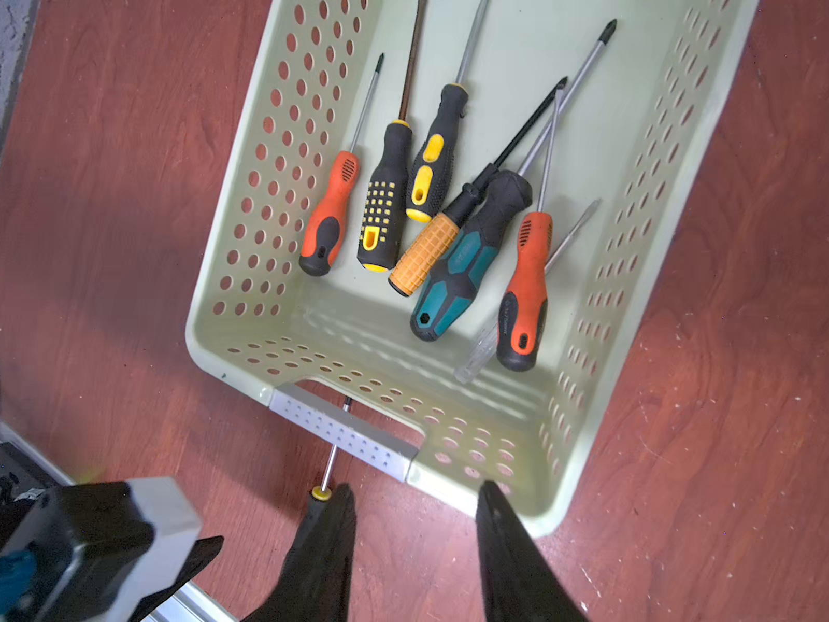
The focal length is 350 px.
Seen from my wrist camera, is the screwdriver near (327, 223) above or below my line, and how far?
Answer: up 2.6 cm
Compared with the jaws, is the screwdriver near (327, 223) on the left or the right?
Answer: left
How far must the jaws travel forward to reach the level of the screwdriver near (327, 223)?
Answer: 17.6 cm
